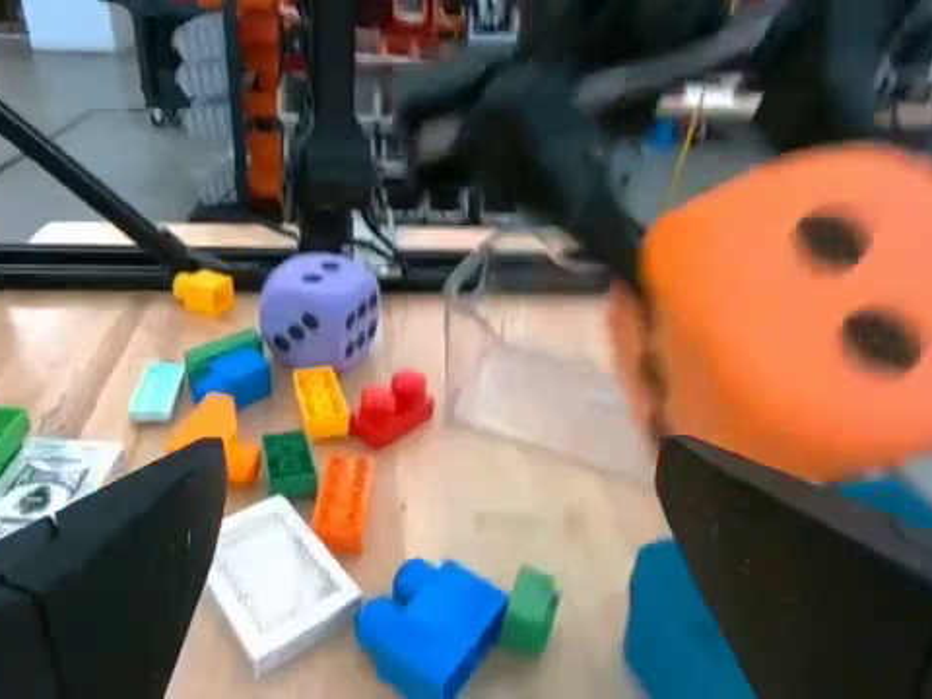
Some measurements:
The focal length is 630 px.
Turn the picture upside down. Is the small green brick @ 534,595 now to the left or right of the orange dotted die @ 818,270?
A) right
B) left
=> A)
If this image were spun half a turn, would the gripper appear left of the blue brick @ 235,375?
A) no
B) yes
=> B)
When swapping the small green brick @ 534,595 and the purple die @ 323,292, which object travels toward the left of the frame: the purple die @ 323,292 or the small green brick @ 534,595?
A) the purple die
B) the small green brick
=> B)
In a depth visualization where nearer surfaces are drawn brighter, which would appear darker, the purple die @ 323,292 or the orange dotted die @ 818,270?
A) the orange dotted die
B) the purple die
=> B)
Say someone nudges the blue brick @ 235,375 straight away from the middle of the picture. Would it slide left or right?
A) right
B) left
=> B)
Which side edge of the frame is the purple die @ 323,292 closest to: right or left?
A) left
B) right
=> A)
